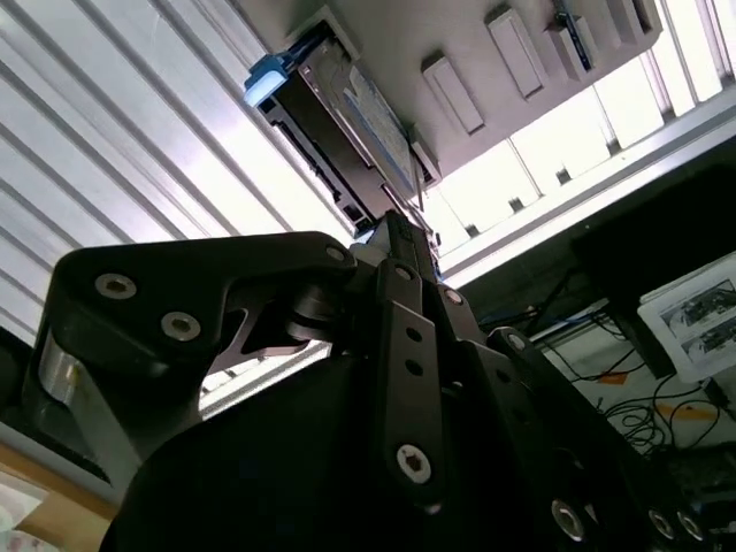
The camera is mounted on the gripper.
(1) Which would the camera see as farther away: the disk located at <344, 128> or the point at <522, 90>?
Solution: point at <522, 90>
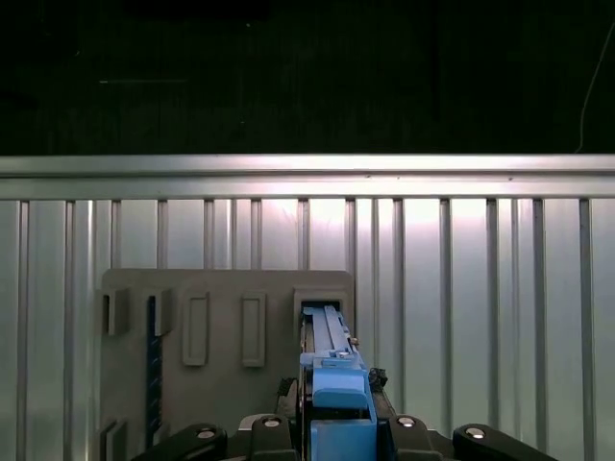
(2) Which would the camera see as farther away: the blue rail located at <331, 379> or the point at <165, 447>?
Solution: blue rail located at <331, 379>
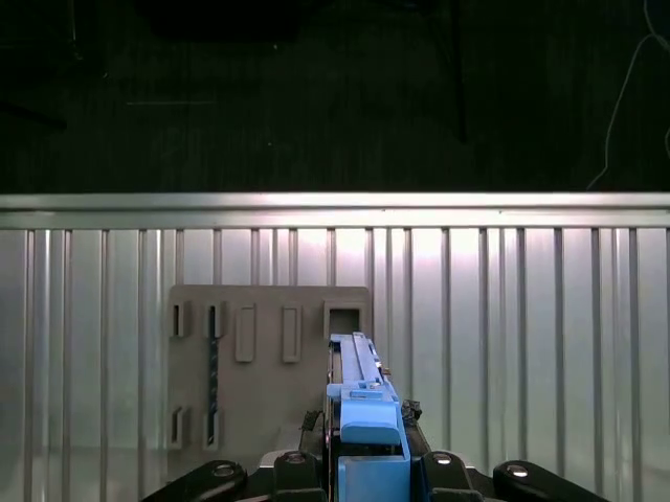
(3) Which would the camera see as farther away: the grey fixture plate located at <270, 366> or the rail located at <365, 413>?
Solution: grey fixture plate
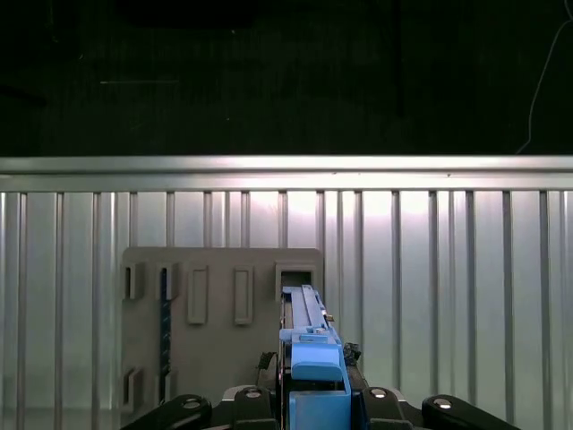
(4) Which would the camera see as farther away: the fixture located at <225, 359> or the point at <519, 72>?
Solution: point at <519, 72>
